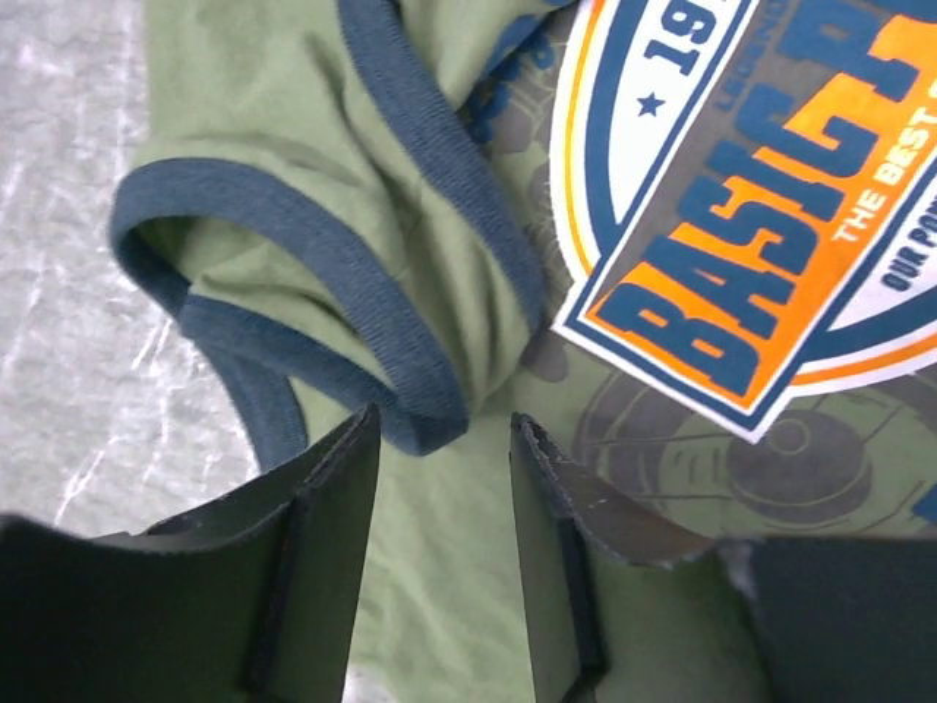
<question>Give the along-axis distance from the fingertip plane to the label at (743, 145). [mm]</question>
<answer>50 millimeters</answer>
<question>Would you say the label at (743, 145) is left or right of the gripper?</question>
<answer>right</answer>
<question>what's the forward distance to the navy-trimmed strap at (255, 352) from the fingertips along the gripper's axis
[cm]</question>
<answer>3.5 centimeters</answer>
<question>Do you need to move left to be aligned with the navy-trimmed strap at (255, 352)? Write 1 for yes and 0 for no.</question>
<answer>1</answer>
